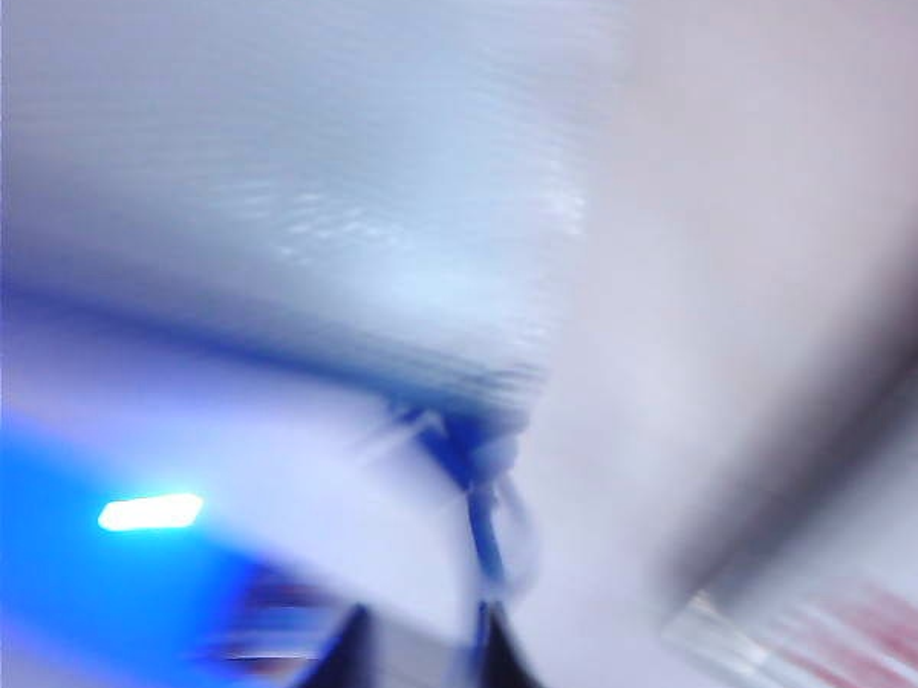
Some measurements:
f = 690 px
From the tips of the fingers, how far forward along the approach axis is the thin royal-blue zipper strip @ (228, 346)?
Answer:
approx. 9.6cm
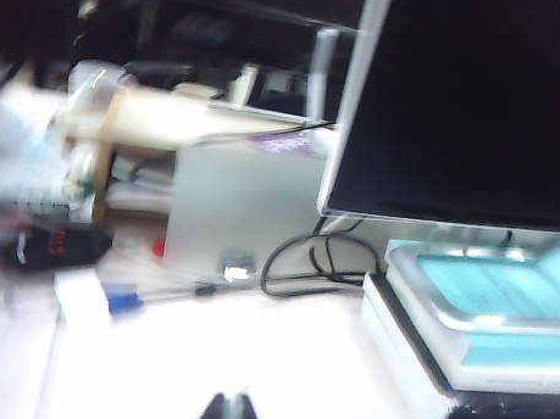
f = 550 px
From the tips of the fingers, how far forward along the approach axis is the black monitor @ (505, 68)?
Answer:
approx. 36.0cm
